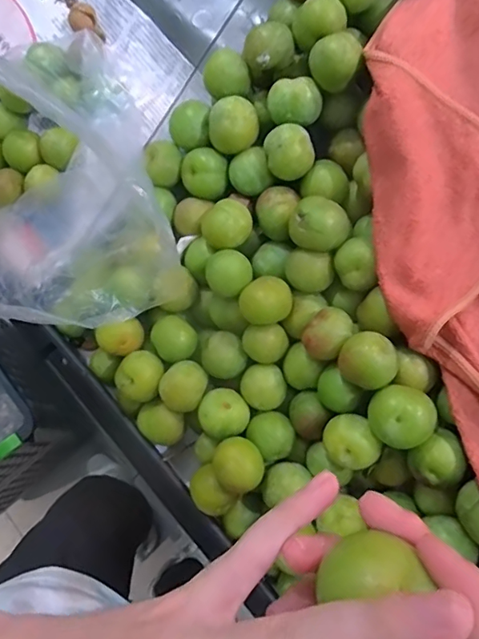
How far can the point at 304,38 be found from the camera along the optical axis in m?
0.386

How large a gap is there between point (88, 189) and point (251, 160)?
0.168m

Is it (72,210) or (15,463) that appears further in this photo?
(15,463)

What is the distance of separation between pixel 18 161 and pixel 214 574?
439 millimetres

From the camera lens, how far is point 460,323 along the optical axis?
0.339m

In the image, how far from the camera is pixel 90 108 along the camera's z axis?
471 millimetres

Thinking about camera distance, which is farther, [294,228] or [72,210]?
[72,210]

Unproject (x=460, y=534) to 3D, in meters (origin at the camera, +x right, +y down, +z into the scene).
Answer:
(0.142, 0.138, 0.328)

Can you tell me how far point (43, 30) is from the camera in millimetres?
537

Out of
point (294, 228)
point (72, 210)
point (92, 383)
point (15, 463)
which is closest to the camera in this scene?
point (294, 228)

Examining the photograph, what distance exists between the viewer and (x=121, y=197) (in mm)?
452

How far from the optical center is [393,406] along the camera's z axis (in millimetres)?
332

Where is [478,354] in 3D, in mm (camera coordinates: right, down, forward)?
(155, 23, 331)

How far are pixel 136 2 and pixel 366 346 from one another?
426mm

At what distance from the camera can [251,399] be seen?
396mm

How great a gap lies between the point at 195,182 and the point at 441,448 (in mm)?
272

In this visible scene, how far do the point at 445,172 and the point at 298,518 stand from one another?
25.7cm

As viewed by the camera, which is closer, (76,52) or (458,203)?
(458,203)

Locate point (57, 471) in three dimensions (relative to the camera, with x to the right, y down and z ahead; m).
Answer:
(-0.461, 0.384, 1.290)

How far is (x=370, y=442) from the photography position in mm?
356

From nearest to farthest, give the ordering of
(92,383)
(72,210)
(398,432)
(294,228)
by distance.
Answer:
1. (398,432)
2. (294,228)
3. (92,383)
4. (72,210)

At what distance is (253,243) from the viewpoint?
1.412 ft

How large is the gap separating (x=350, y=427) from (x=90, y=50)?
1.372 ft
